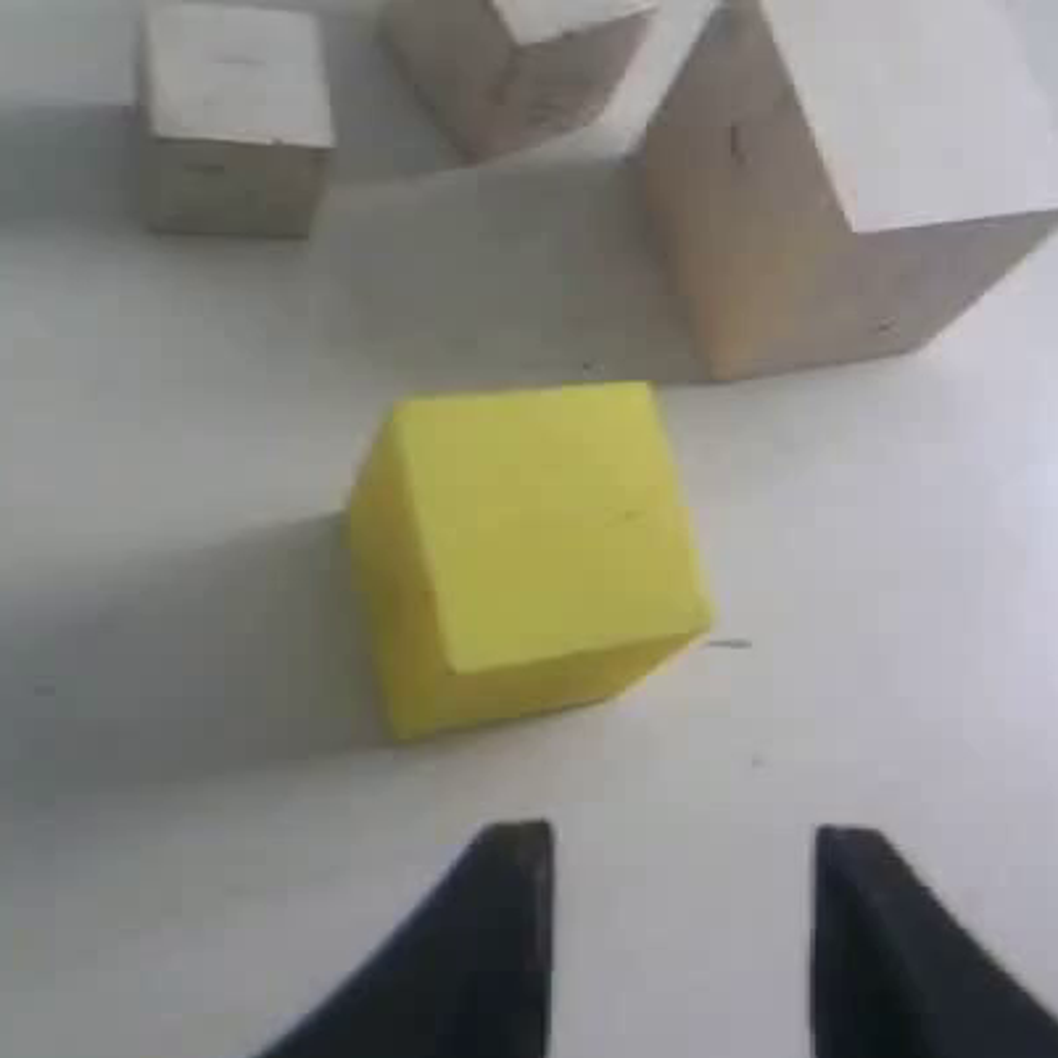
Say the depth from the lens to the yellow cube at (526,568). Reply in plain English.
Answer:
The yellow cube at (526,568) is at a depth of 265 millimeters.
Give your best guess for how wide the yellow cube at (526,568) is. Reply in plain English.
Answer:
The breadth of the yellow cube at (526,568) is about 78 millimeters.
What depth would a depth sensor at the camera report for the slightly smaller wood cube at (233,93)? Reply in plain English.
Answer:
The range from the camera to the slightly smaller wood cube at (233,93) is 304 millimeters.
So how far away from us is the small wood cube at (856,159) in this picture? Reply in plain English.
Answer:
The estimated depth of the small wood cube at (856,159) from the camera is 318 millimeters.
